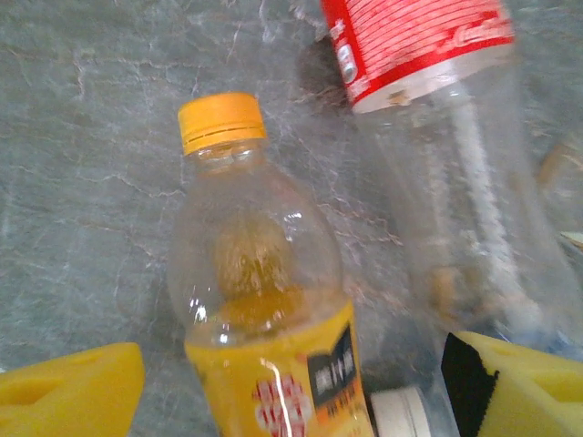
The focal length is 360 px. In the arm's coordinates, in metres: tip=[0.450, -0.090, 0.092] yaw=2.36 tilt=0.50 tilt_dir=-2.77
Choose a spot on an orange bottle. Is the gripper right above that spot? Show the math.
Orange bottle: at (264, 364)
Where the gripper would land: (282, 336)
Error right in the picture ≈ -0.006 m
Error up in the picture ≈ -0.008 m
Picture right, in the arm's axes = (cos(yaw), sin(yaw)) = (cos(2.36), sin(2.36)) = (-0.710, 0.704)
Picture up, in the arm's axes = (-sin(yaw), cos(yaw)) = (-0.704, -0.710)
Move = error right · picture right + error up · picture up = -0.006 · (-0.710, 0.704) + (-0.008) · (-0.704, -0.710) = (0.010, 0.001) m
New position = tip + move = (0.450, -0.090) + (0.010, 0.001) = (0.460, -0.089) m
Distance to move = √(0.010² + 0.001²) = 0.010 m
Lined up (within 0.02 m)? 0.010 < 0.02, so yes
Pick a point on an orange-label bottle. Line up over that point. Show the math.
Orange-label bottle: at (264, 346)
Where the gripper would land: (282, 336)
Error right in the picture ≈ -0.006 m
Error up in the picture ≈ -0.003 m
Picture right, in the arm's axes = (cos(yaw), sin(yaw)) = (cos(2.36), sin(2.36)) = (-0.710, 0.704)
Picture up, in the arm's axes = (-sin(yaw), cos(yaw)) = (-0.704, -0.710)
Move = error right · picture right + error up · picture up = -0.006 · (-0.710, 0.704) + (-0.003) · (-0.704, -0.710) = (0.006, -0.002) m
New position = tip + move = (0.450, -0.090) + (0.006, -0.002) = (0.456, -0.092) m
Distance to move = √(0.006² + (-0.002)²) = 0.006 m
Lined up to begin with (within 0.02 m)? 0.006 < 0.02, so yes
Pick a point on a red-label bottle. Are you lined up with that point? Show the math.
Red-label bottle: at (446, 164)
Where the gripper would land: (282, 336)
Error right in the picture ≈ 0.068 m
Error up in the picture ≈ 0.055 m
Picture right, in the arm's axes = (cos(yaw), sin(yaw)) = (cos(2.36), sin(2.36)) = (-0.710, 0.704)
Picture up, in the arm's axes = (-sin(yaw), cos(yaw)) = (-0.704, -0.710)
Move = error right · picture right + error up · picture up = 0.068 · (-0.710, 0.704) + 0.055 · (-0.704, -0.710) = (-0.087, 0.009) m
New position = tip + move = (0.450, -0.090) + (-0.087, 0.009) = (0.363, -0.081) m
Distance to move = √((-0.087)² + 0.009²) = 0.087 m
Lined up (within 0.02 m)? 0.087 ≥ 0.02, so no
